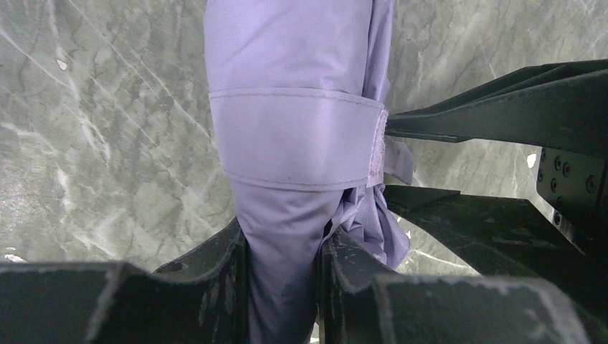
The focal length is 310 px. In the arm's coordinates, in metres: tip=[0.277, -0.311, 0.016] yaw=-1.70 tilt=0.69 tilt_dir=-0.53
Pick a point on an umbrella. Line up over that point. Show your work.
Umbrella: at (287, 58)
Spot straight below the gripper: (283, 200)
Gap right in the image ≈ -0.013 m
Gap up in the image ≈ 0.065 m
Image right, in the arm's axes = (cos(yaw), sin(yaw)) = (cos(-1.70), sin(-1.70)) = (-0.129, -0.992)
Image up, in the arm's axes = (-sin(yaw), cos(yaw)) = (0.992, -0.129)
Move = gap right · image right + gap up · image up = -0.013 · (-0.129, -0.992) + 0.065 · (0.992, -0.129) = (0.066, 0.005) m
Target = tip + move = (0.277, -0.311) + (0.066, 0.005) = (0.343, -0.306) m
Distance to move = √(0.066² + 0.005²) = 0.066 m
Lined up already (within 0.02 m)? 0.066 ≥ 0.02, so no
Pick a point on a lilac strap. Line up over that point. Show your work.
Lilac strap: at (294, 137)
Spot straight below the gripper: (283, 200)
Gap right in the image ≈ -0.012 m, ignoring height (the point only appears right of the landing spot because of the viewpoint)
Gap up in the image ≈ 0.043 m
Image right, in the arm's axes = (cos(yaw), sin(yaw)) = (cos(-1.70), sin(-1.70)) = (-0.129, -0.992)
Image up, in the arm's axes = (-sin(yaw), cos(yaw)) = (0.992, -0.129)
Move = gap right · image right + gap up · image up = -0.012 · (-0.129, -0.992) + 0.043 · (0.992, -0.129) = (0.044, 0.006) m
Target = tip + move = (0.277, -0.311) + (0.044, 0.006) = (0.321, -0.305) m
Distance to move = √(0.044² + 0.006²) = 0.044 m
Lined up already (within 0.02 m)? 0.044 ≥ 0.02, so no
